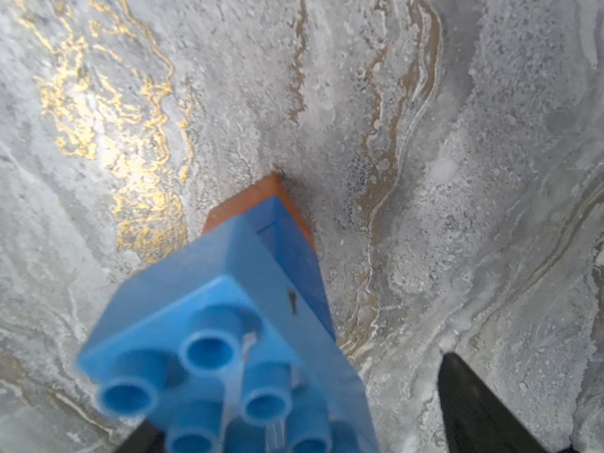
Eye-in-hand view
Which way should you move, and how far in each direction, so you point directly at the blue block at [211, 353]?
Left 2.1 cm and up 4.1 cm
